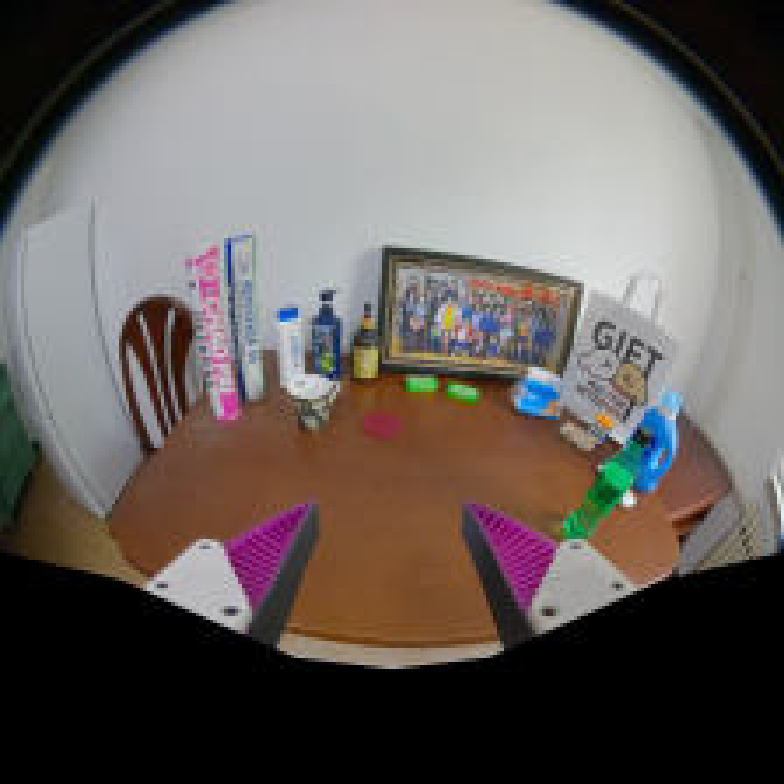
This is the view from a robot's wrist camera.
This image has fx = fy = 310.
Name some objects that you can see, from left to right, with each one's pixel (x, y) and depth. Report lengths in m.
- white shampoo bottle: [288, 327], 0.696 m
- patterned mug: [313, 397], 0.667 m
- dark blue pump bottle: [327, 330], 0.739 m
- brown glass bottle: [365, 341], 0.774 m
- red round coaster: [379, 425], 0.688 m
- green small box: [414, 383], 0.817 m
- framed group photo: [435, 313], 0.834 m
- green small box: [463, 393], 0.795 m
- white gift bag: [621, 358], 0.637 m
- green plastic bottle: [621, 470], 0.351 m

